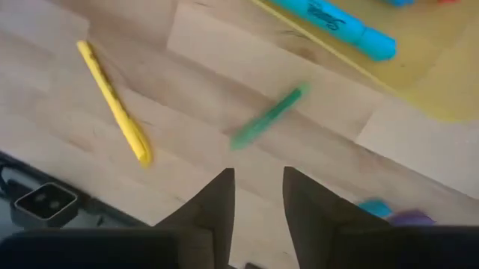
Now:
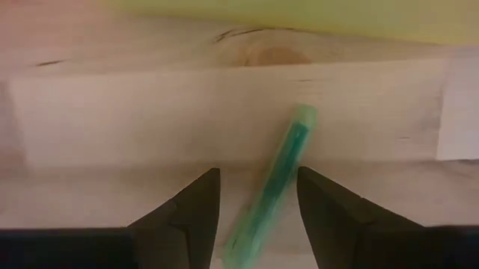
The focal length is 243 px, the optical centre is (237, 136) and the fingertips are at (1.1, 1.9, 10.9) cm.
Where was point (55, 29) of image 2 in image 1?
out of view
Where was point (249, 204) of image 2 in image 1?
[256, 116]
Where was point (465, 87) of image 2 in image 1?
[384, 114]
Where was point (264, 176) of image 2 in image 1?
[270, 106]
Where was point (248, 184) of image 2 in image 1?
[260, 107]
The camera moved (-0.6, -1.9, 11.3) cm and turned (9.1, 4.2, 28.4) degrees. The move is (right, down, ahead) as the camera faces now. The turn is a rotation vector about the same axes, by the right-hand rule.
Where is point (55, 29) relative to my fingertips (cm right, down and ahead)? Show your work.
Same point in image 1: out of view, so can't triangulate
Depth ≈ 10.2 cm
Right of the camera ≈ -7.8 cm
Down from the camera ≈ -4.6 cm
From the fingertips = (right, down, depth) - fingertips = (-7.8, -4.6, 10.2) - (1.1, 1.9, 10.9) = (-8.9, -6.5, -0.7) cm
Between the fingers? no
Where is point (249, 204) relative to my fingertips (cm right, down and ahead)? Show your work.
Same point in image 1: (256, 116)
Lens distortion: small
Corrected for the turn = (256, 116) rotated by (-9.1, -4.2, -28.4) degrees = (236, 151)
Parallax in y = 151 - 204 = -53 px
Pixels from centre = 151 - 136 = 15 px
Depth = (focal length * move down - pixels from centre * move ahead) / parallax = (243 * (-1.9) - 15 * 11.3) / (-53) = (-461.7 - 169.5) / (-53) = -631.2 / (-53) = 11.9 cm
Right of the camera = (x - centre x) * depth / focal length = (249 - 237) * 11.9 / 243 = 0.6 cm
Down from the camera = (y - centre y) * depth / focal length = (204 - 136) * 11.9 / 243 = 3.3 cm
From the fingertips = (right, down, depth) - fingertips = (0.6, 3.3, 11.9) - (1.1, 1.9, 10.9) = (-0.5, 1.4, 1.0) cm
Between the fingers? maybe
